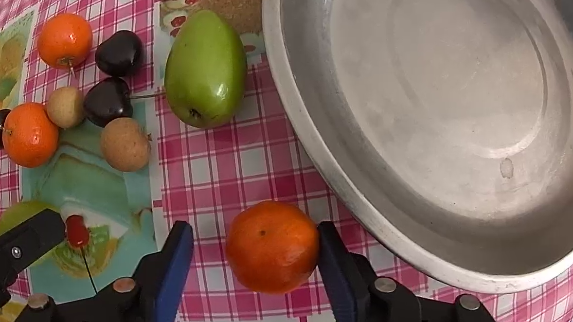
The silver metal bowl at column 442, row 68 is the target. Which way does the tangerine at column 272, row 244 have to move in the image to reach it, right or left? right
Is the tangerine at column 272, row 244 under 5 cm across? yes
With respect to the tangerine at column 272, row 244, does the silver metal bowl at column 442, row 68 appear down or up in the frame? up
